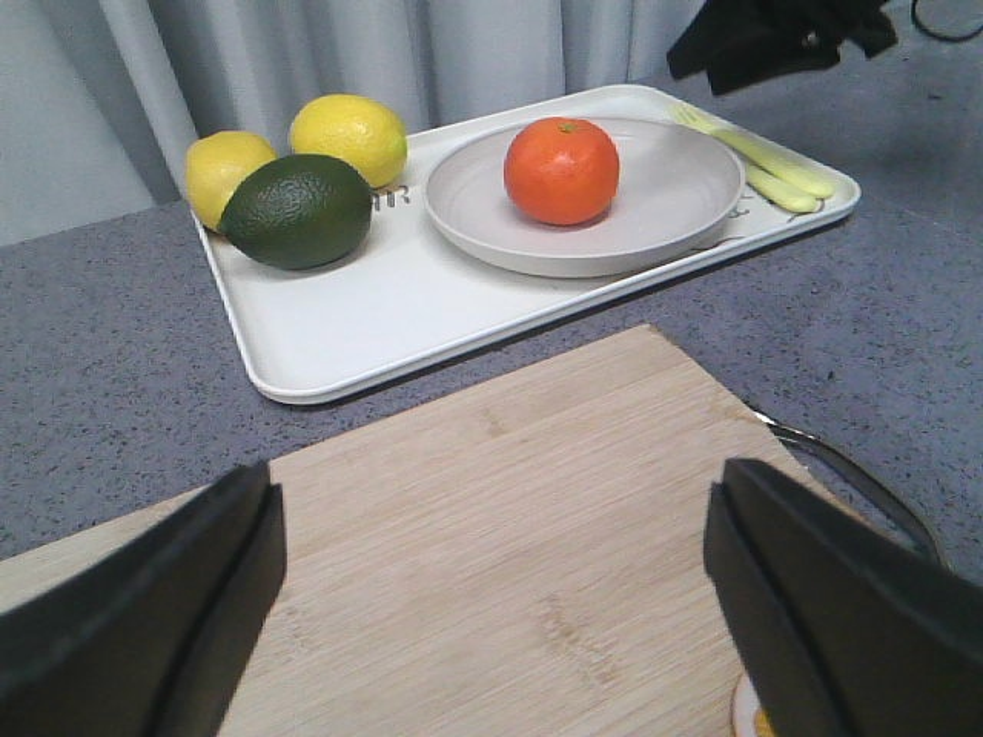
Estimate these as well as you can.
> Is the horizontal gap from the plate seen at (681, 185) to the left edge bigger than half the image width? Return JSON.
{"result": "yes"}
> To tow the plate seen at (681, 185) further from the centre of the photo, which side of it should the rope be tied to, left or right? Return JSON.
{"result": "right"}
